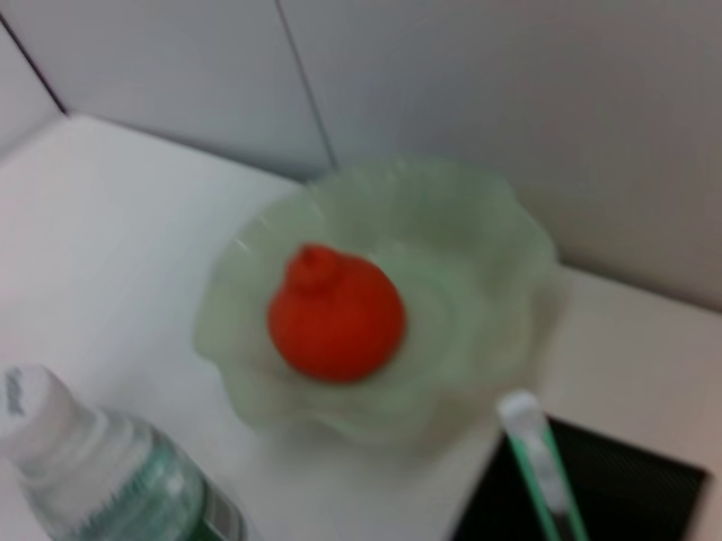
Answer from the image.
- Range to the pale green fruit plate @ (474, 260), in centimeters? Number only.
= 44.8
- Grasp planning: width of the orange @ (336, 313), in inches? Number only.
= 3.1
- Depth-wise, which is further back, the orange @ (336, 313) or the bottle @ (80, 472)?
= orange
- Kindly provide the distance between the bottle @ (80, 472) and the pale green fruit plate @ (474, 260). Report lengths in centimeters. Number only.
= 27.2
